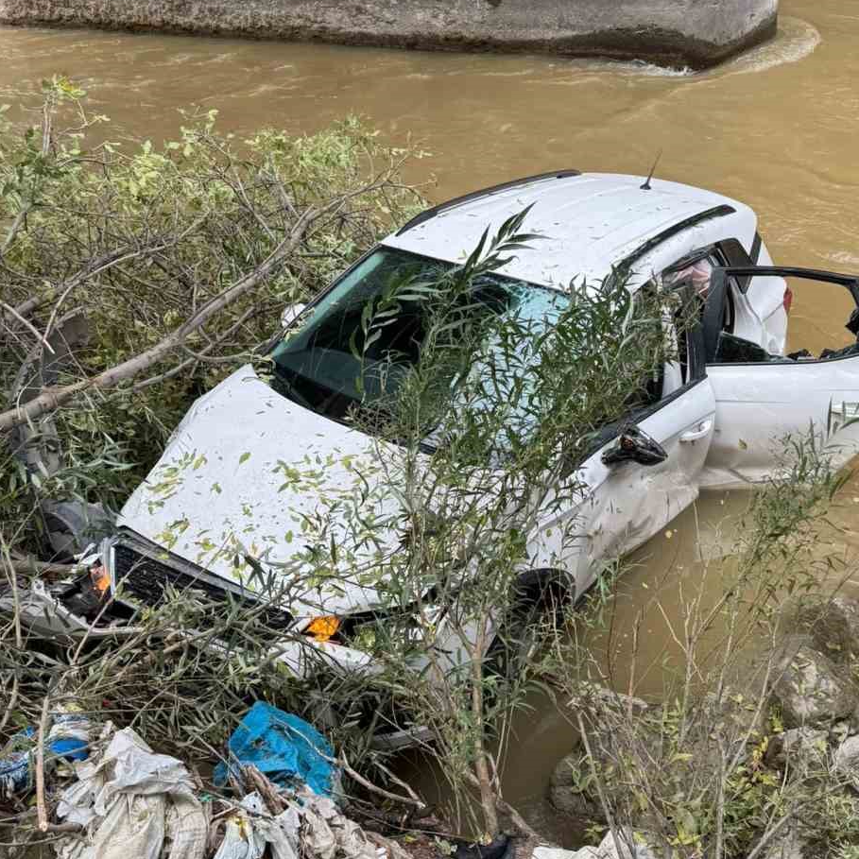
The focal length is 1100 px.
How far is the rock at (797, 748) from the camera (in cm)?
407.0
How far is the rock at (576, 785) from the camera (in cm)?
428.5
